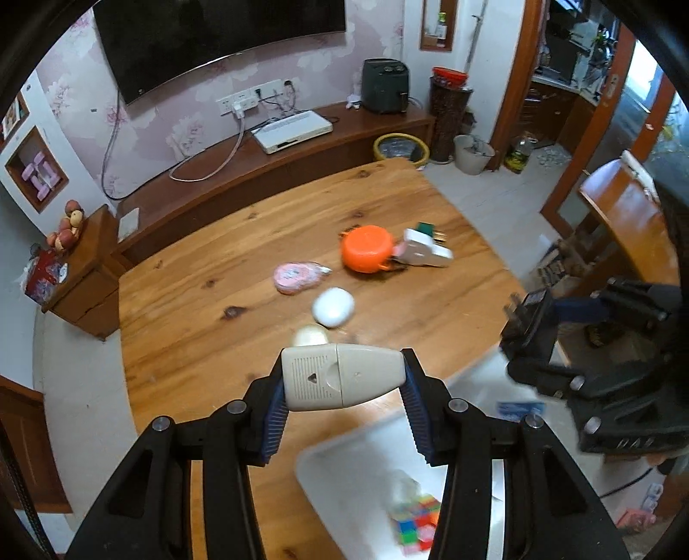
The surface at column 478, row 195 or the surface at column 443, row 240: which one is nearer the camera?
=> the surface at column 443, row 240
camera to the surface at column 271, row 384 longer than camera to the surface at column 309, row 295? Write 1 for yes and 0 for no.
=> 0
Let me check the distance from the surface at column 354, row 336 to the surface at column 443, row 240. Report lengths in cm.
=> 19.2 cm
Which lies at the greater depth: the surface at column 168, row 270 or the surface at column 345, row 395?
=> the surface at column 168, row 270
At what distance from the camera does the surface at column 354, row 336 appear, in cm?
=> 33.7 cm
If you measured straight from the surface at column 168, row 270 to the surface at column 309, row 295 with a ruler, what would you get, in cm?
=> 26.9 cm
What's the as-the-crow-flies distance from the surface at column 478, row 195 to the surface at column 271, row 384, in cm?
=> 161.3 cm
